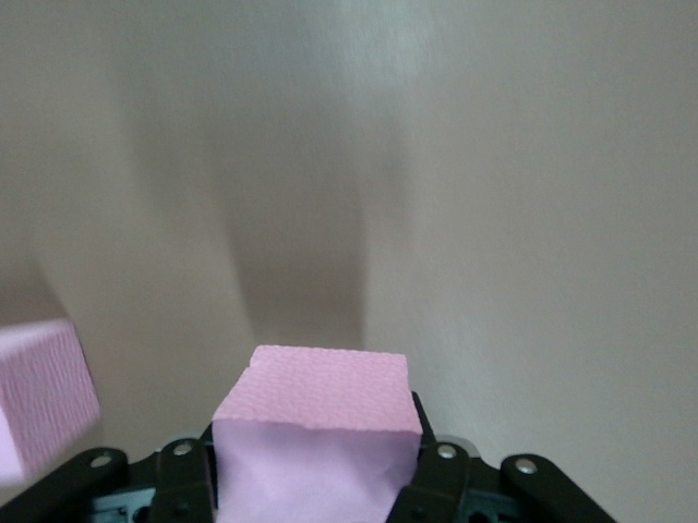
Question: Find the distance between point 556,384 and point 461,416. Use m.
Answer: ~0.058 meters

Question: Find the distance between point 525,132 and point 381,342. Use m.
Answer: ~0.137 meters

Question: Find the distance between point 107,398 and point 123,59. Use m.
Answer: ~0.195 meters

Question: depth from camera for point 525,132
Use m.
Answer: 0.218 meters, roughly.

